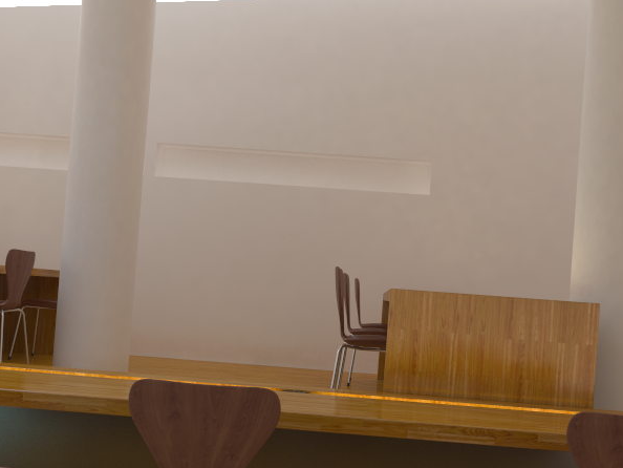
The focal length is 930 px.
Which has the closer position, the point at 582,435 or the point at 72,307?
the point at 582,435

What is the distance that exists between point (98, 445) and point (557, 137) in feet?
15.6

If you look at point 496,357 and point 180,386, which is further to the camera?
point 496,357

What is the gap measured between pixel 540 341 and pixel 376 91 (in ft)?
13.4

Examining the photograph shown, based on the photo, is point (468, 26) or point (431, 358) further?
point (468, 26)

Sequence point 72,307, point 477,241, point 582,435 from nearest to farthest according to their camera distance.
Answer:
point 582,435 < point 72,307 < point 477,241

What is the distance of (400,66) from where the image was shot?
7137 millimetres

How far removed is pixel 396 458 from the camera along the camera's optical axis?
3.29 meters

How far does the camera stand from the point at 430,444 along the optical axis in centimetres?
329

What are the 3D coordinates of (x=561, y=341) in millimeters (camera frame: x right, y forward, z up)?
(907, 3336, -390)

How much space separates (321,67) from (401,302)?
4093mm

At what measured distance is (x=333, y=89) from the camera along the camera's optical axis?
716 centimetres

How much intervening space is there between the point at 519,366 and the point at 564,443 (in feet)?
2.61

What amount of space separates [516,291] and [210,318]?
233cm

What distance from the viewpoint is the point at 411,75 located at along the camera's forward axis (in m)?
7.13

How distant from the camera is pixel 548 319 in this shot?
3.34 metres

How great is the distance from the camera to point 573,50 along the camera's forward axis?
23.1ft

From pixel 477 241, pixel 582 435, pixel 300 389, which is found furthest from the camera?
pixel 477 241

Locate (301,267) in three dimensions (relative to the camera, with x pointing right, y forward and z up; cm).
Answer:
(-7, 709, -25)

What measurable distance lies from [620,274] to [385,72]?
3722 millimetres

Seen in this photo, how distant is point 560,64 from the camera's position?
706cm

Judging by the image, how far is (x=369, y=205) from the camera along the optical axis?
279 inches

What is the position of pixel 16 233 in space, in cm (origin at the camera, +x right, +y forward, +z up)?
(-228, 725, 0)
